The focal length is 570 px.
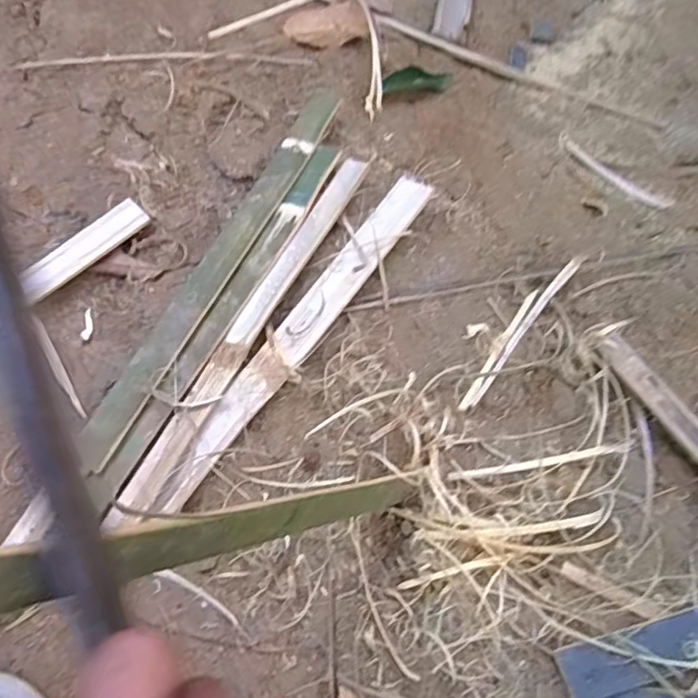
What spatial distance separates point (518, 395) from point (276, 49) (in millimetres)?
437

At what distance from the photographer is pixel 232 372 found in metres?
0.47

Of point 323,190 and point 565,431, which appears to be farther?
point 323,190

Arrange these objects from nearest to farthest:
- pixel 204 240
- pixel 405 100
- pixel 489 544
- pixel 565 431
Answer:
pixel 489 544, pixel 565 431, pixel 204 240, pixel 405 100

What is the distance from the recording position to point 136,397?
45.2cm

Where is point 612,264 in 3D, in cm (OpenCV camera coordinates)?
(24.2, -7.8, 52.6)

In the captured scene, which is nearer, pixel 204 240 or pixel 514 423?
pixel 514 423

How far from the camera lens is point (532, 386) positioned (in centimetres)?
47.9

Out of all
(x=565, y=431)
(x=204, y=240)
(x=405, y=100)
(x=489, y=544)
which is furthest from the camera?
(x=405, y=100)

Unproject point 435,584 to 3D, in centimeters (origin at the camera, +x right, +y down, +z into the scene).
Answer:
(6.2, 17.0, 41.5)

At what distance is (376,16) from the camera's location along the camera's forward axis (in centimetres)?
63.3

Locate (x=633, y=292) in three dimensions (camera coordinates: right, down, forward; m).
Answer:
(0.257, -0.051, 0.518)

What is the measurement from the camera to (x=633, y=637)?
391 mm

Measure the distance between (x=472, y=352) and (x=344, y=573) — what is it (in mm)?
207

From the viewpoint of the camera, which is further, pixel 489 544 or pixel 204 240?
pixel 204 240

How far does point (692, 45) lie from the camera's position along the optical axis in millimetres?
634

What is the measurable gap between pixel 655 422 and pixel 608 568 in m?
0.13

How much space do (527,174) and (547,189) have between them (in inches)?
0.99

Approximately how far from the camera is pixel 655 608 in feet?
1.32

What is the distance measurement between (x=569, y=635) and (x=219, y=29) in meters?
0.66

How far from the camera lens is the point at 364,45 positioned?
1.994 ft

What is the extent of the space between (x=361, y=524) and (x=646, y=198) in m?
0.41

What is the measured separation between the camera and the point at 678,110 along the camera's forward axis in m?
0.60
